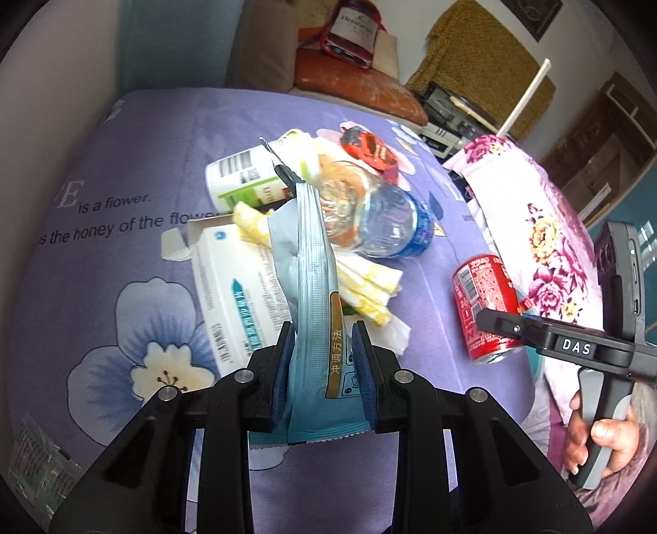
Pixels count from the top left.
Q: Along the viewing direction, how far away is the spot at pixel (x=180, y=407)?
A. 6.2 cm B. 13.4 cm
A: A
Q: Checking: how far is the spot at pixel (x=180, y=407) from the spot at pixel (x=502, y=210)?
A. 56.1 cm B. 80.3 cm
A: B
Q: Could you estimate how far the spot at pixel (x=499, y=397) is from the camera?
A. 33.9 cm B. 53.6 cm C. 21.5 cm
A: C
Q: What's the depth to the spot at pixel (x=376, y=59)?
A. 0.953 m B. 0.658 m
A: A
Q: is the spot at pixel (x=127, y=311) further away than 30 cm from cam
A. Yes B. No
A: B
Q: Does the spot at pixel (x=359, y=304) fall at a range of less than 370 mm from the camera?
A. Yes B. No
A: A
